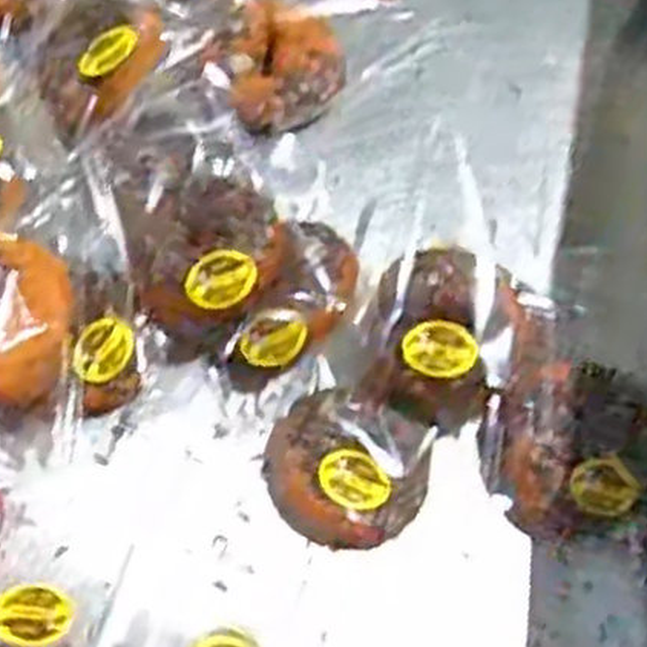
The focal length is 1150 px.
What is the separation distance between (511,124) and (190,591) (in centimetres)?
39.6

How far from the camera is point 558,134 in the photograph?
0.820 metres

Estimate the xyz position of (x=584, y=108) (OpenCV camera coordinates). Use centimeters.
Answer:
(18.5, -15.3, 84.0)

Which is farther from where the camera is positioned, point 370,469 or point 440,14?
point 440,14

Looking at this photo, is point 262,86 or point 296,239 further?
point 262,86

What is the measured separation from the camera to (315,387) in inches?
26.83

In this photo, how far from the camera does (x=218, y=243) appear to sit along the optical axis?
0.678 metres

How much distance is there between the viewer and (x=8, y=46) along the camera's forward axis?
0.797 m

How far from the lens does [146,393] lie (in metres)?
0.683

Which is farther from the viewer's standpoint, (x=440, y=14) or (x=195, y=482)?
(x=440, y=14)

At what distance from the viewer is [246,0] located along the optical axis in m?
0.804

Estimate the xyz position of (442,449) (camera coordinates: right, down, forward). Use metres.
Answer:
(0.069, 0.075, 0.685)

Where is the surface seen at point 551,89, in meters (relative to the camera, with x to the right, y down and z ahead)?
(0.161, -0.167, 0.840)

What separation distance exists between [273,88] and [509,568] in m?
0.351

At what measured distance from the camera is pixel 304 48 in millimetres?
802

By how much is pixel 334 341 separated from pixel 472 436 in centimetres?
9.9

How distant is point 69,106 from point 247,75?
124 mm

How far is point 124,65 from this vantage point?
0.727 metres

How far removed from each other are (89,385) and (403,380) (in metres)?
0.185

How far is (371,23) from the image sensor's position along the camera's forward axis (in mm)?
831

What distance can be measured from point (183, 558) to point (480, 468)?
0.598ft
